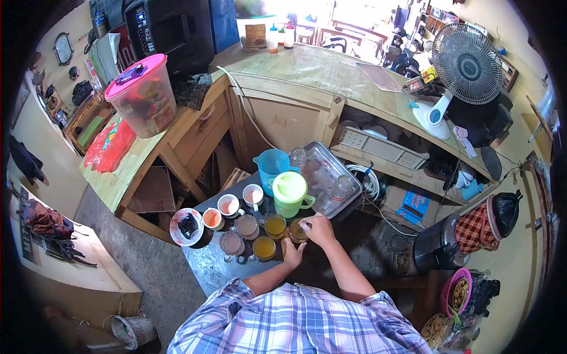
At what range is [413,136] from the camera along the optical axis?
1.011 meters

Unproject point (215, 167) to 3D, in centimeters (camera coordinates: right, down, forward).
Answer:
(-43.0, -2.8, 103.3)

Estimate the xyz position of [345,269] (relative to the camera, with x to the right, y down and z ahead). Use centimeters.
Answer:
(15.7, 26.1, 42.3)

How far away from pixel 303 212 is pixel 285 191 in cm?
19.6

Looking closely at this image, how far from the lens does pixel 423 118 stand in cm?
66.5

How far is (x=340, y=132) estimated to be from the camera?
3.033 ft

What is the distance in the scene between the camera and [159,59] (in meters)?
0.413

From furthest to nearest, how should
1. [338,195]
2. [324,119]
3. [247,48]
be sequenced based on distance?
1. [247,48]
2. [324,119]
3. [338,195]

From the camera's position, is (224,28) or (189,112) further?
(224,28)

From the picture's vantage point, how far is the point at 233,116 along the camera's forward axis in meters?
1.015

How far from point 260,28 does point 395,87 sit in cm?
84.2

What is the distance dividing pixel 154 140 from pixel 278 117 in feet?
2.088

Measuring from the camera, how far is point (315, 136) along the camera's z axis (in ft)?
3.184

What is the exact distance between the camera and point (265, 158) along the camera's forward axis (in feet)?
2.197

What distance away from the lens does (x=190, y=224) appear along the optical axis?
2.150ft

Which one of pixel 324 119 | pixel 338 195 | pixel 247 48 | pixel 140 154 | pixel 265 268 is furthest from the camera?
pixel 247 48

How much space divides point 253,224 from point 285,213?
0.410 ft

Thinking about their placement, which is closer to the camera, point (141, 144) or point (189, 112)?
point (141, 144)

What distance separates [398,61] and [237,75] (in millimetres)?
3441

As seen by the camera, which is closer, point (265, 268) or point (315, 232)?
point (315, 232)

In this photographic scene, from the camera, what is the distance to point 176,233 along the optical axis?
61.6cm

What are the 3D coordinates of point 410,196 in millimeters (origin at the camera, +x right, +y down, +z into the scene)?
(1031, 204, 1268)

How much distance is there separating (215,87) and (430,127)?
1.030 metres
